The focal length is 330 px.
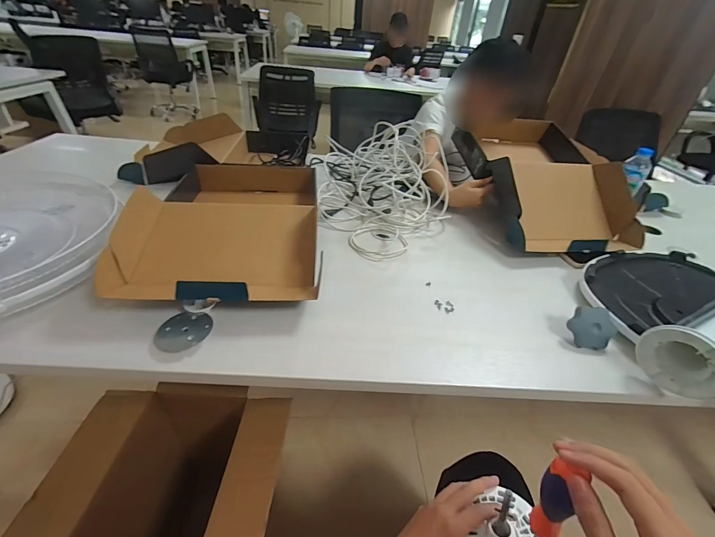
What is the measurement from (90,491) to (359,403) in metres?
0.899

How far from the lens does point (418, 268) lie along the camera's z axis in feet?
2.440

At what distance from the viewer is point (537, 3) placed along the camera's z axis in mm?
2133

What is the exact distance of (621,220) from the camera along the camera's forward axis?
88.9cm

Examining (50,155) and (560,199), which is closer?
(560,199)

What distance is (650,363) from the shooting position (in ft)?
1.715

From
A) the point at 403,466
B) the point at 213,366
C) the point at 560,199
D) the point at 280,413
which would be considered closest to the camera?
the point at 213,366

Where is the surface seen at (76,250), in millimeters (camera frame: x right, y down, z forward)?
(-474, -30, 559)

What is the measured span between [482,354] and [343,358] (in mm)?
236

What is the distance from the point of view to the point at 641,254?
2.591 feet

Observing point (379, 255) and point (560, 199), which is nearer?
point (379, 255)

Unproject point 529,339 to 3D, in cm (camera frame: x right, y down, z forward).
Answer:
(30.5, 12.6, 58.9)

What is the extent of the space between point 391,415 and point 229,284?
100.8cm

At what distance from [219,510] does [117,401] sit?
351 mm

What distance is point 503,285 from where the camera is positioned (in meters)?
0.710

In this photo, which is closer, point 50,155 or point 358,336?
point 358,336

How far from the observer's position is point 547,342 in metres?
0.592

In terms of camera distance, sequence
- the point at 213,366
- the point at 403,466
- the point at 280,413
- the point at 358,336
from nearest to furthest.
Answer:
the point at 213,366
the point at 358,336
the point at 280,413
the point at 403,466

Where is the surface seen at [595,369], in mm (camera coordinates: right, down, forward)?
(405, 171, 564)

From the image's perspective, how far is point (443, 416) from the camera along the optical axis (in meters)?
1.272

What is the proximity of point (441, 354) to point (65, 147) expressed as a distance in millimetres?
1665

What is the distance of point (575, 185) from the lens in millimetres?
1006

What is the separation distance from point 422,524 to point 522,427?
101.3 cm
